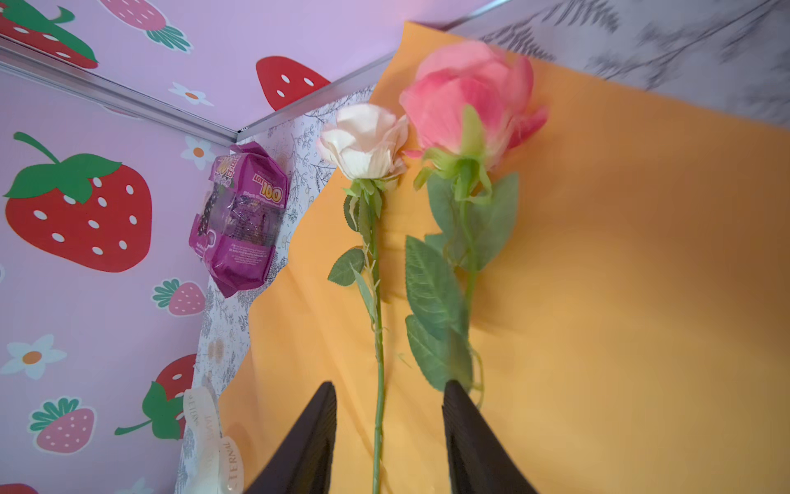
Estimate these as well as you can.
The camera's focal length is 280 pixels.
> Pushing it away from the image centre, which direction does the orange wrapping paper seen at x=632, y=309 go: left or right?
right
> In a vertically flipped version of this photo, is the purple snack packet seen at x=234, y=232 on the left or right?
left
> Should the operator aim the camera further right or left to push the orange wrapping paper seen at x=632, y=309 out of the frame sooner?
left
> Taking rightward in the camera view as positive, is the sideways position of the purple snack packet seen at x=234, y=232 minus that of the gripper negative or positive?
negative
